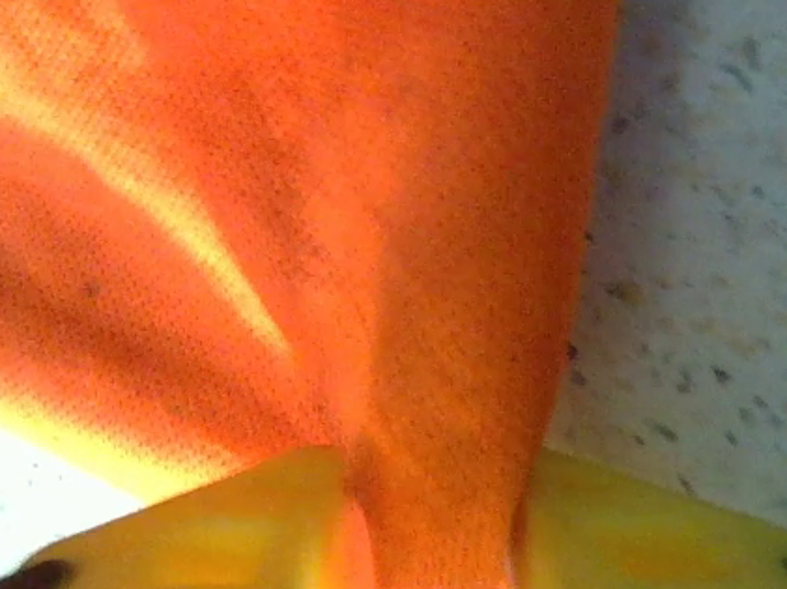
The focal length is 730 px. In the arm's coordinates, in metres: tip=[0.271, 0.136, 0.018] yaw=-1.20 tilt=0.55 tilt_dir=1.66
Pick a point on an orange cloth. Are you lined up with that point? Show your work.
Orange cloth: at (279, 129)
Going straight down, the gripper lands at: (423, 483)
Offset right in the image ~ -0.019 m
Offset up in the image ~ 0.044 m
Image right, in the arm's axes = (cos(yaw), sin(yaw)) = (cos(-1.20), sin(-1.20)) = (0.362, -0.932)
Image up, in the arm's axes = (-sin(yaw), cos(yaw)) = (0.932, 0.362)
Move = offset right * image right + offset up * image up = -0.019 * (0.362, -0.932) + 0.044 * (0.932, 0.362) = (0.034, 0.034) m
New position = tip + move = (0.271, 0.136) + (0.034, 0.034) = (0.305, 0.170) m
Length of the move = sqrt(0.034**2 + 0.034**2) = 0.048 m
Lined up (within 0.02 m)? 0.048 >= 0.02, so no
